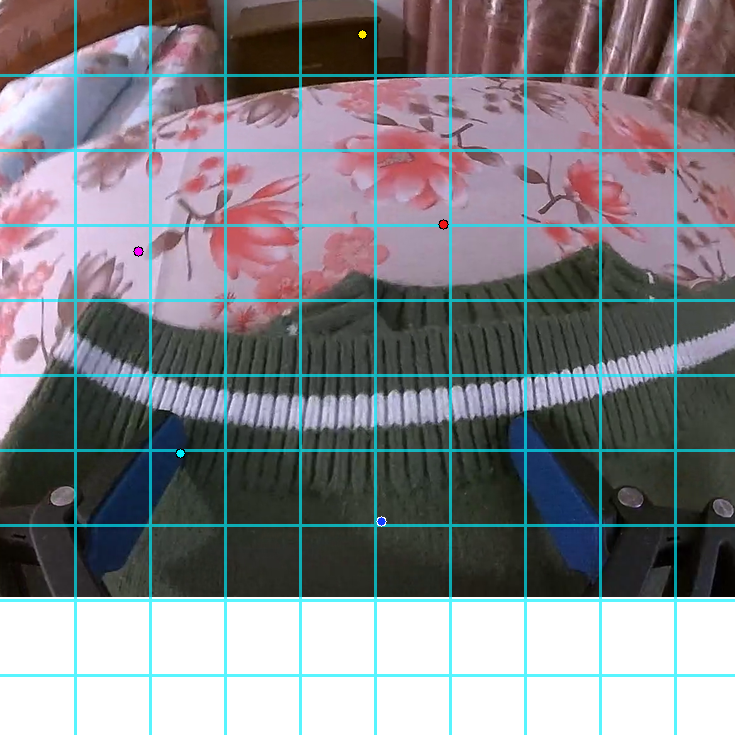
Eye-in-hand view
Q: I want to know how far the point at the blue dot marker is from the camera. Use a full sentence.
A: The depth of the point at the blue dot marker is 4.2 inches.
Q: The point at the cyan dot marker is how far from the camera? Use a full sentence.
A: From the lens, the point at the cyan dot marker is about 4.0 inches away.
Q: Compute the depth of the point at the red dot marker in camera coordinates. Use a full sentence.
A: From where the picture was taken, the point at the red dot marker is about 7.2 inches away.
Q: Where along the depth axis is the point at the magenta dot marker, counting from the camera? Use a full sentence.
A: The point at the magenta dot marker has a depth from the camera of 7.0 inches.
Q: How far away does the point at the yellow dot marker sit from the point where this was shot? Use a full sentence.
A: The distance between the lens and the point at the yellow dot marker is 40.2 inches.
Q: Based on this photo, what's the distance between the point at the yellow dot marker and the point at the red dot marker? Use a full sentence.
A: The 3D distance between the point at the yellow dot marker and the point at the red dot marker comes to 45.8 inches.
